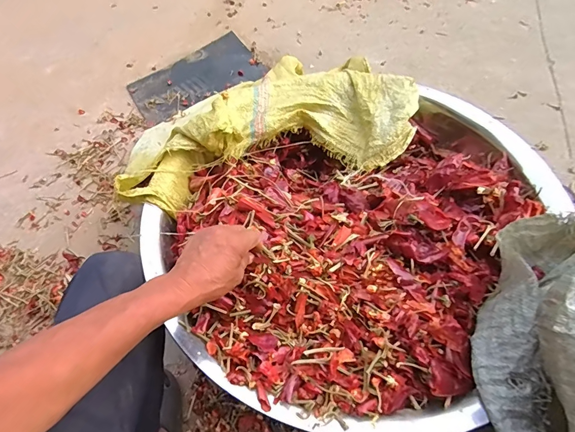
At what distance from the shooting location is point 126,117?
1.301 metres

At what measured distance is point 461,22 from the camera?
5.472ft

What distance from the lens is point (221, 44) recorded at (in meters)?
1.597

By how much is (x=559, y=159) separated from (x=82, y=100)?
1.641 metres

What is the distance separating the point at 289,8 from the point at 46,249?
1542 millimetres

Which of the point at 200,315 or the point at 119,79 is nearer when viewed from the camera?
the point at 200,315

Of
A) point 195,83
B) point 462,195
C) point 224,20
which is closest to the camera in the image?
point 462,195

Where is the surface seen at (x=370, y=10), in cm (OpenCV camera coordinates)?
(38.3, -96.1, 174.0)

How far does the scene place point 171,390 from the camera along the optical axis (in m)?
0.732

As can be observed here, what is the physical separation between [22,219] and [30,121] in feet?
1.418

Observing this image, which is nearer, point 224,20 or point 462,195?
point 462,195

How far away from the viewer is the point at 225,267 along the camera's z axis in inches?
16.58

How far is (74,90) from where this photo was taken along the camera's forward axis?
136.9 centimetres

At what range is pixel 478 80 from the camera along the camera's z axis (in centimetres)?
140.0

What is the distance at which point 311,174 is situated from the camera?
2.589 feet

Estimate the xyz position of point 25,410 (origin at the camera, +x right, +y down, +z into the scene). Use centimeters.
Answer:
(-21.6, 16.0, 27.8)

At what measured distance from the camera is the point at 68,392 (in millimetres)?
307

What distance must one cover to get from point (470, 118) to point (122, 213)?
904 mm

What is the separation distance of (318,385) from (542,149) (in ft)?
3.792

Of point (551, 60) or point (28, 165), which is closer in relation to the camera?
point (28, 165)

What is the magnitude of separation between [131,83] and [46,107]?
33.6cm

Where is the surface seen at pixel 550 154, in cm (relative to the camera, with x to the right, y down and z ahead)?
(80.3, -18.8, 119.6)

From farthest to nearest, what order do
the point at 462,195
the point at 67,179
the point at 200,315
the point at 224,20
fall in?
1. the point at 224,20
2. the point at 67,179
3. the point at 462,195
4. the point at 200,315
